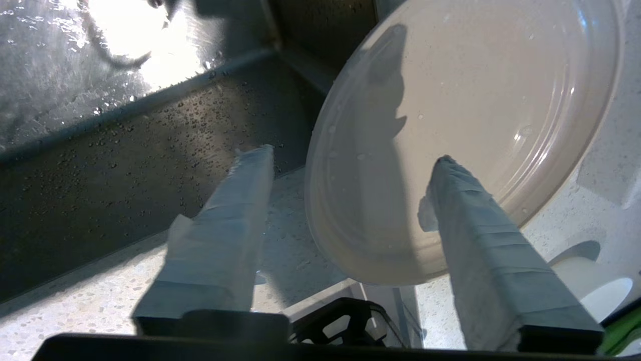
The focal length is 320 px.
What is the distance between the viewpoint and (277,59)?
33.8 cm

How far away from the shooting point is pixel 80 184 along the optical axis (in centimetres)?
27.4

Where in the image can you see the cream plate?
(465, 125)

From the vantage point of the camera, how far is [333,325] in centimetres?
35.5

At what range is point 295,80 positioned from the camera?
0.319m

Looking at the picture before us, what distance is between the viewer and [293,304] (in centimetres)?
24.5

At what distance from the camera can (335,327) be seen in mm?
355

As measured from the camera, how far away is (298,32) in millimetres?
317

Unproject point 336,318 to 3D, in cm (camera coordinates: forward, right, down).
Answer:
(35.6, 1.5, 15.1)

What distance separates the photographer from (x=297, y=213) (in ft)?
0.693
